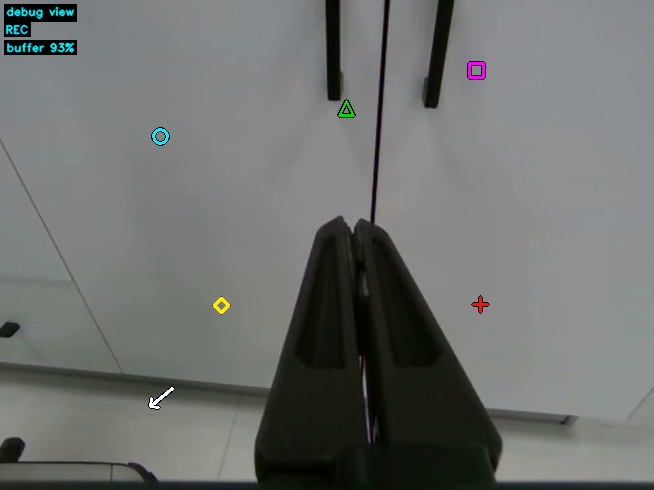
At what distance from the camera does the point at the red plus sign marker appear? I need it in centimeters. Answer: 51.3
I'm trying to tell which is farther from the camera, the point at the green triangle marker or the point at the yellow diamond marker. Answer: point at the yellow diamond marker
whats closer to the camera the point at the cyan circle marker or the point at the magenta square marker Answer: point at the magenta square marker
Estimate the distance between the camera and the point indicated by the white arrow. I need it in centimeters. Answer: 76.9
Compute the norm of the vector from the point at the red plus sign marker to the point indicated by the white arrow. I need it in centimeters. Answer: 58.8
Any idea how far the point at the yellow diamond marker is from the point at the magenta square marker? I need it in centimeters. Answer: 39.5
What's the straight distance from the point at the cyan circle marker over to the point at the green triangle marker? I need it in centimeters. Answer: 17.8
